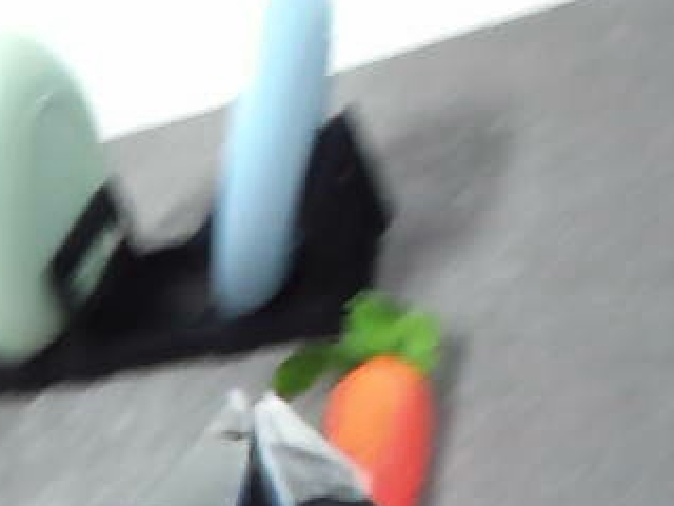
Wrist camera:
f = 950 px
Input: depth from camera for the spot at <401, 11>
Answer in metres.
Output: It's roughly 0.784m from the lens.
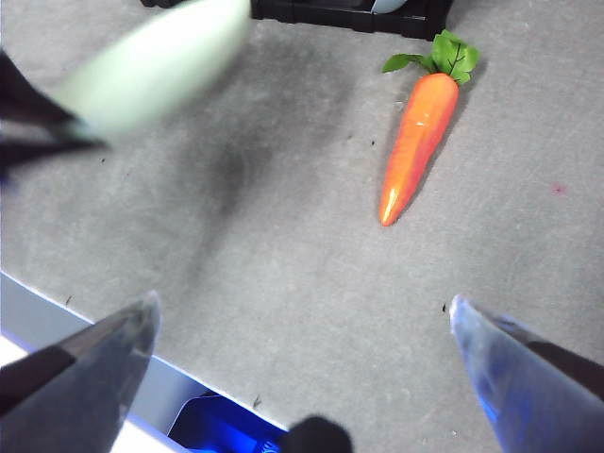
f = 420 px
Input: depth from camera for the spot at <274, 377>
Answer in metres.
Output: It's roughly 0.336m from the lens.
